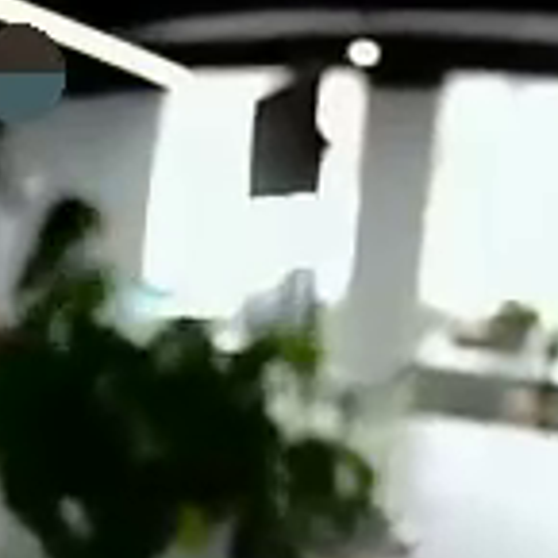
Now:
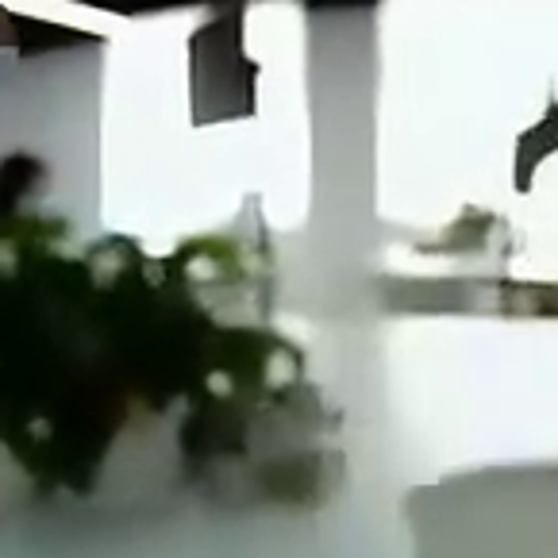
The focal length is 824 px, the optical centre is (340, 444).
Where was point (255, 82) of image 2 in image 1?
[322, 159]
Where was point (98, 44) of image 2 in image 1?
[158, 93]
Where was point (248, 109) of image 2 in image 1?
[310, 185]
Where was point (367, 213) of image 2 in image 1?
[409, 299]
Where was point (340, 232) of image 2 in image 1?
[381, 316]
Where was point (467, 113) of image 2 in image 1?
[518, 208]
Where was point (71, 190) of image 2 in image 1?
[118, 243]
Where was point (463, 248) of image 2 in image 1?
[503, 345]
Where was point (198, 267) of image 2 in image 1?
[272, 371]
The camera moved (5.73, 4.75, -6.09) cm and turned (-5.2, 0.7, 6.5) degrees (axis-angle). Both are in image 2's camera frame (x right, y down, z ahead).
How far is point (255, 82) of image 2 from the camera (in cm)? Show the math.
In image 1: (322, 159)
Lens distortion: too large to triangulate
Depth ≈ 201.5 cm
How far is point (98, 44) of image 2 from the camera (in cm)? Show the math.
In image 1: (158, 93)
Lens distortion: too large to triangulate
Depth ≈ 529.1 cm
